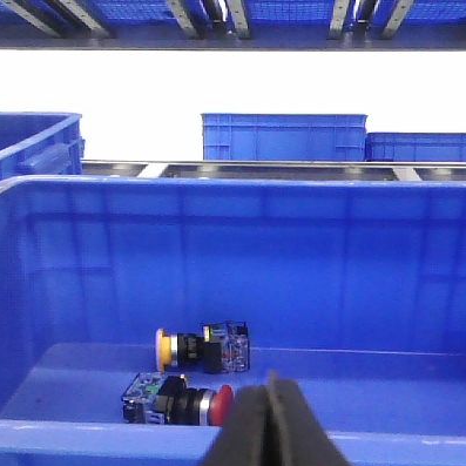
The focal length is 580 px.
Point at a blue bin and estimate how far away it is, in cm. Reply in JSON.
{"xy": [450, 322], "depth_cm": 51.3}
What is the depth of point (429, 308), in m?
0.509
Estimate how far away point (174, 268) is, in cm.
50.5
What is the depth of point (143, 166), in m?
1.159
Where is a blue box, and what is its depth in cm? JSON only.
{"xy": [233, 135], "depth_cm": 153.1}
